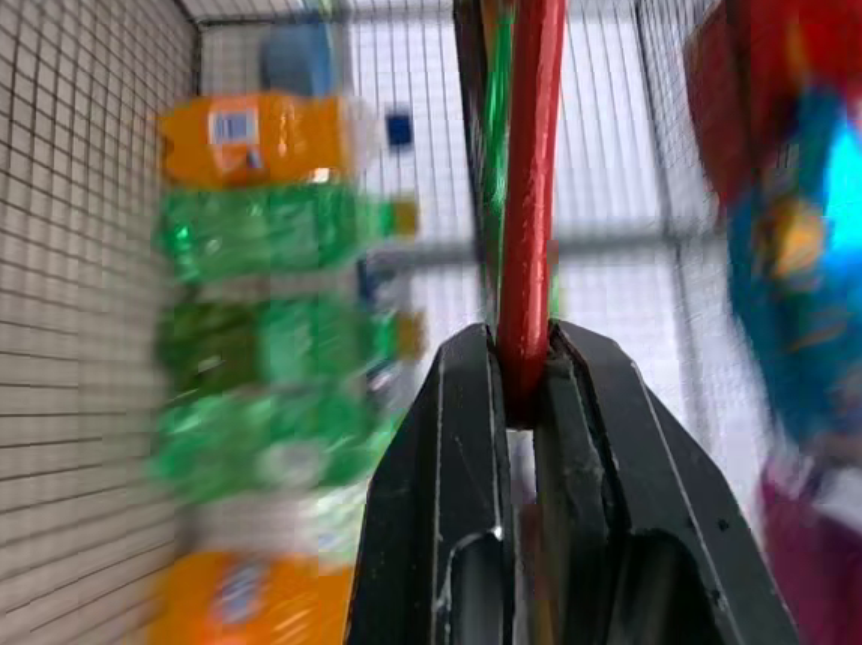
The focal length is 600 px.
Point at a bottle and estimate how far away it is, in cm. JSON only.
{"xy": [304, 227], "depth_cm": 37.6}
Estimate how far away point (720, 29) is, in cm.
34.2
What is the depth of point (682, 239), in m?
0.45
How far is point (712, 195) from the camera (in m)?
0.39
